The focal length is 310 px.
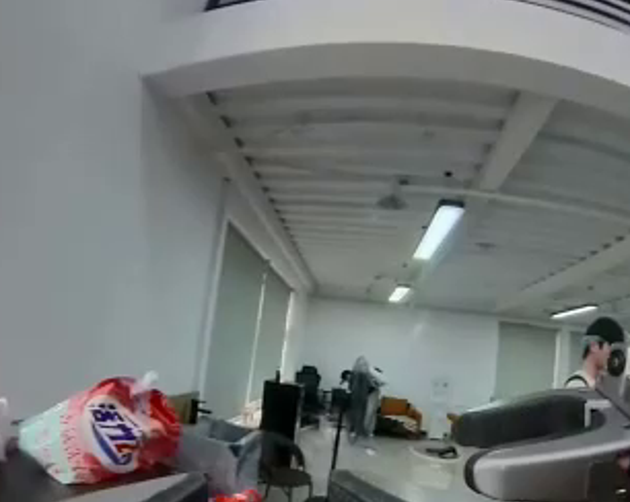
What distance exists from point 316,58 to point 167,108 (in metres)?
0.92

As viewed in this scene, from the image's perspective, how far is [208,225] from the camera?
231.2 centimetres

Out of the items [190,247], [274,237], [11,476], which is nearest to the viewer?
[11,476]

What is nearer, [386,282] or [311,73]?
[311,73]

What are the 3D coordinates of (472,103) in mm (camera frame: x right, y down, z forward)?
(933, -891, 1773)

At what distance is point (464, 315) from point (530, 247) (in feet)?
7.78

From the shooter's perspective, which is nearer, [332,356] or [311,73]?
[311,73]

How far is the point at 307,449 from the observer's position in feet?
12.58

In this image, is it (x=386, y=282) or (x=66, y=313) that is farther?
(x=386, y=282)

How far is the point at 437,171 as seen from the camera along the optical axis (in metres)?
2.46

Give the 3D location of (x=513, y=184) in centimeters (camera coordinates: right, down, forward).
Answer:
(159.8, -58.7, 240.3)

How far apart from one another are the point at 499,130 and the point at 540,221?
1.35 m

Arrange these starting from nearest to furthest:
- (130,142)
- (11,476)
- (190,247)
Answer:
(11,476) → (130,142) → (190,247)

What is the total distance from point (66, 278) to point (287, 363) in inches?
175.35

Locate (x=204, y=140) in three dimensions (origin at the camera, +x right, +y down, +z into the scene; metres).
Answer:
(-0.754, -0.808, 2.126)

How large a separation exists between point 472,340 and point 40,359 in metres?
5.89

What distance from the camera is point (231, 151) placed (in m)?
2.36

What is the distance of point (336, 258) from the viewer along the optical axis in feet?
15.48

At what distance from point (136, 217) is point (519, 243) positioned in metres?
3.64

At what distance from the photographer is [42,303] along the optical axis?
0.87 m

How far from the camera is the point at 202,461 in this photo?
55.89 inches

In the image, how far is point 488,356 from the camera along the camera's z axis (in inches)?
196.83

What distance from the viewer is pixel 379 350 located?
17.453 ft
